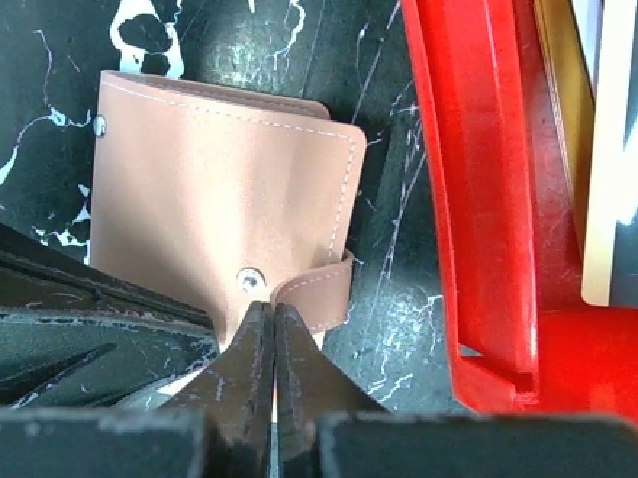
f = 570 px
> How far off is pixel [379, 262] from whoever took this picture? No need to be exact.
18 cm
> how much behind pixel [86, 332] is pixel [212, 349]
No need to be exact.
3 cm
> Check whether the distance from the camera to pixel [109, 225] is below 40 cm.
Yes
> How far back from the lens is pixel [270, 235]? No need to be exact.
17 cm
> How far is pixel [393, 186] from me, looking through this camera? No need to be exact.
17 cm
